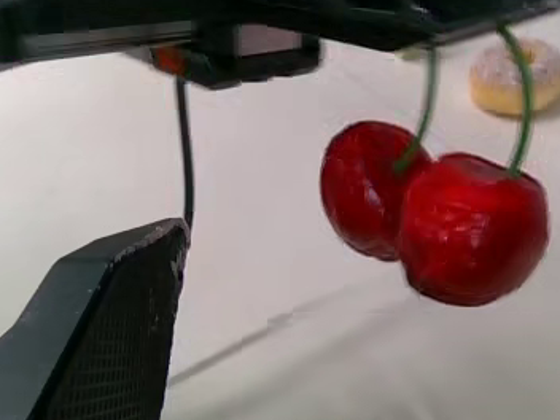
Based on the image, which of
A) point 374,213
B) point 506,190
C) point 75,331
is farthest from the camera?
point 374,213

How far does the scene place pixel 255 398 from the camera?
1.037 feet

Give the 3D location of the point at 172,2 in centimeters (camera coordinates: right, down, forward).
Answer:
(-2.1, -4.1, 12.6)

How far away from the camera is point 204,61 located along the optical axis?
13.7 centimetres

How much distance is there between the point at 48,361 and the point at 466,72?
52.1 centimetres

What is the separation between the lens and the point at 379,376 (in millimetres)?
312

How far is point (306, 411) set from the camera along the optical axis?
305 millimetres

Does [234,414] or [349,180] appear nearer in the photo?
[349,180]

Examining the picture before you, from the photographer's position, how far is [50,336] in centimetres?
6.6

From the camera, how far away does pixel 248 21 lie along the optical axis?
0.13 meters

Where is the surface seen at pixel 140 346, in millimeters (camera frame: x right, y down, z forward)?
(-17, 17, 80)

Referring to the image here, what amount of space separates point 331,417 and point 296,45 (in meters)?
0.21

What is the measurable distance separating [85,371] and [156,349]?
2.1 cm

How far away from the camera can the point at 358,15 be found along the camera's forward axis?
105 millimetres

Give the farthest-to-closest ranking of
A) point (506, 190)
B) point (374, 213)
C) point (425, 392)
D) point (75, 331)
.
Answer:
point (425, 392)
point (374, 213)
point (506, 190)
point (75, 331)

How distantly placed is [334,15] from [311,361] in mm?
245

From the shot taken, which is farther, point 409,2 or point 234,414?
point 234,414

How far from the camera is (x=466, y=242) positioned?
0.10 m

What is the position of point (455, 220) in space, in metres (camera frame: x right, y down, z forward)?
(0.028, 0.002, 0.098)

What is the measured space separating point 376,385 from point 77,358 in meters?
0.26

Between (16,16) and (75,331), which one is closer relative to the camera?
(75,331)

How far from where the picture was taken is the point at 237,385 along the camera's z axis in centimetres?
32.4

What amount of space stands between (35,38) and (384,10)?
0.201 feet
